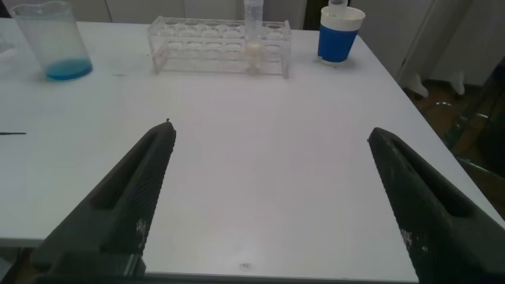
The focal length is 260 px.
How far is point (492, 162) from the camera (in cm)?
123.3
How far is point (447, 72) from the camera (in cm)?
171.7
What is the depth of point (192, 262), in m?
0.218
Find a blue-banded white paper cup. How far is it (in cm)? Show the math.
Pixel: (341, 26)
Edge pixels: (319, 33), (355, 36)
Size in pixels = sqrt((355 - 319)**2 + (36 - 33)**2) = 36 px
Actual size ~ 6.4 cm
Distance from the camera = focal length * actual size / size in pixels = 260 * 6.4 / 36 = 46.2 cm
